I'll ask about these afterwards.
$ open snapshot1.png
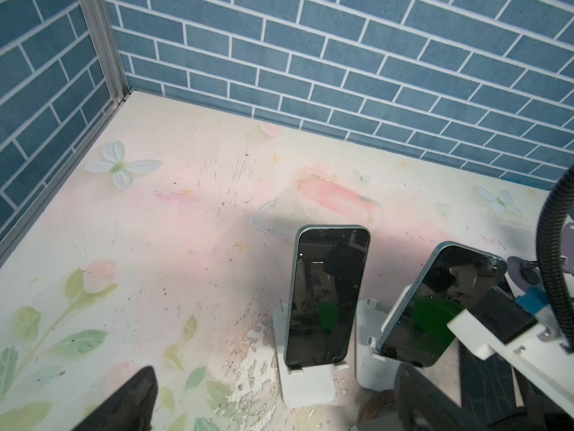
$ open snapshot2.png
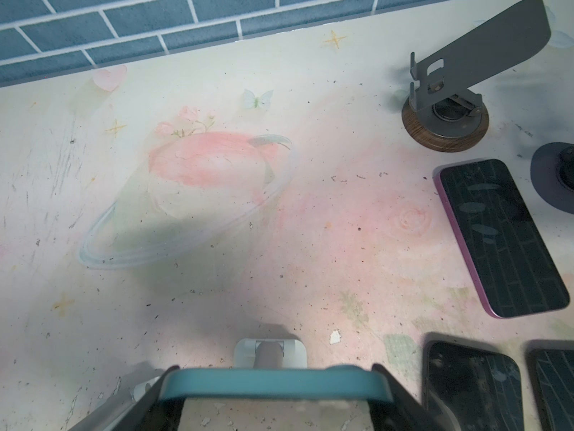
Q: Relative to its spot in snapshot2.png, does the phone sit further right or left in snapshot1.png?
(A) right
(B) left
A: (B) left
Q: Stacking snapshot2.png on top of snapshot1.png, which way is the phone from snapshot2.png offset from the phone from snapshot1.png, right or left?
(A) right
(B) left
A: (A) right
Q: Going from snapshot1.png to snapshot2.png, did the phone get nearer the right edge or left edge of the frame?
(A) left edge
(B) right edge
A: (B) right edge
